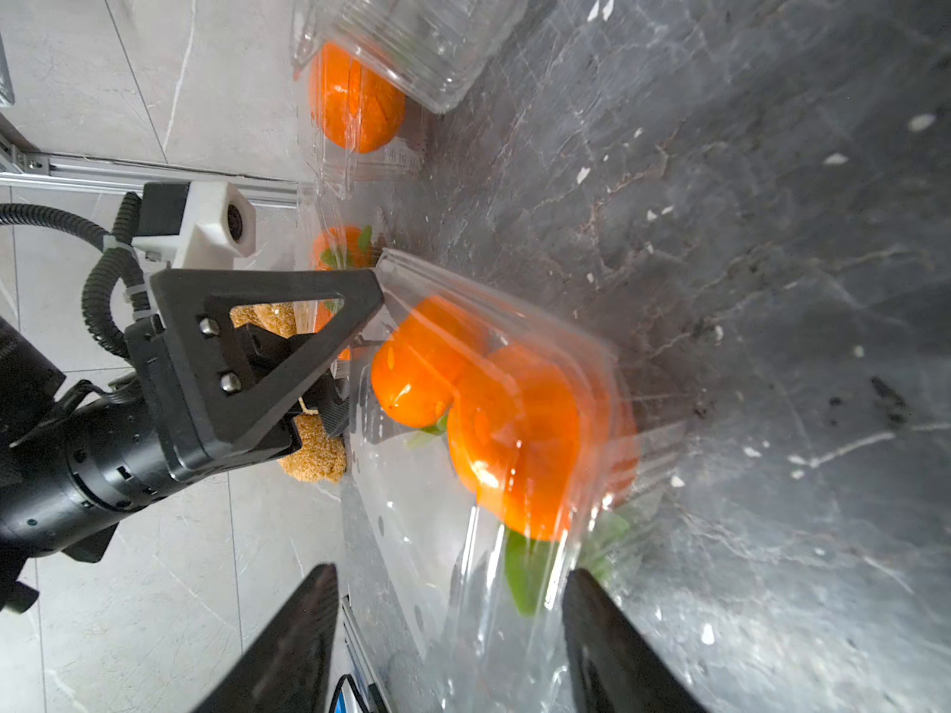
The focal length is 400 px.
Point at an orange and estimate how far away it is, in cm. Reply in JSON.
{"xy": [353, 100], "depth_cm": 24.1}
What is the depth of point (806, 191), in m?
0.098
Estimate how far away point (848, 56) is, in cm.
9.0
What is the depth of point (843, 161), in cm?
9.2
